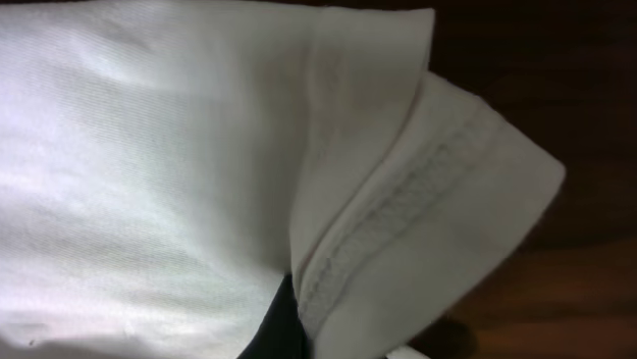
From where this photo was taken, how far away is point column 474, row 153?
0.083 metres.
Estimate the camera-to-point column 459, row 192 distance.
0.086 metres, roughly.
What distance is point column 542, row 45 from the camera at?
It's about 0.075 metres away.
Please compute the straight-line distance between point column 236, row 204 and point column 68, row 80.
It comes to 0.053 metres.
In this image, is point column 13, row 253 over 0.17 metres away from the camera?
no
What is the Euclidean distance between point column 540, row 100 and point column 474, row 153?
It comes to 0.019 metres.
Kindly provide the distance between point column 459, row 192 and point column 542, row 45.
I get 0.038 metres.
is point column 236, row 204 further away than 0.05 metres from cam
yes
